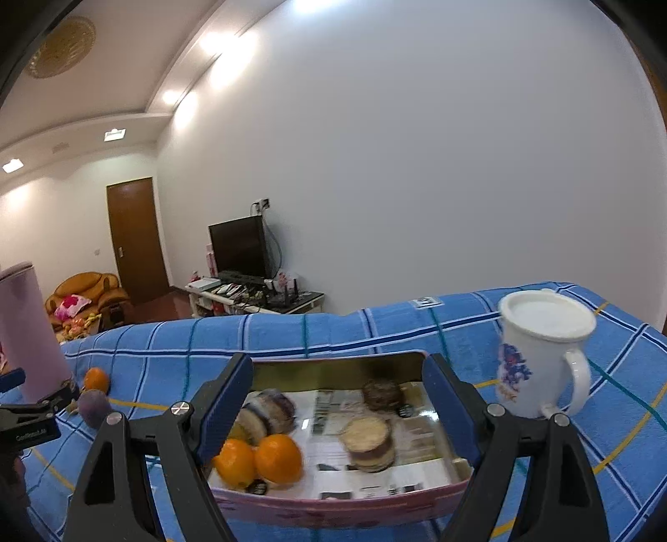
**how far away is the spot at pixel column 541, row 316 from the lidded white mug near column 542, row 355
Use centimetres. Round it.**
They're about 4 cm apart.

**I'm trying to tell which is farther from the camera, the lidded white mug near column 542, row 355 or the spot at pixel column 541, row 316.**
The more distant is the spot at pixel column 541, row 316.

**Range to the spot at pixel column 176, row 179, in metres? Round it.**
The depth is 2.75 m.

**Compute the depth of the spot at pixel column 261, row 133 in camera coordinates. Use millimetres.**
1592 mm, roughly.

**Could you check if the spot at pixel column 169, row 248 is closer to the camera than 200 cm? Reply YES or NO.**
NO

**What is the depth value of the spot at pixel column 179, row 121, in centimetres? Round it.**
It's roughly 244 cm from the lens.

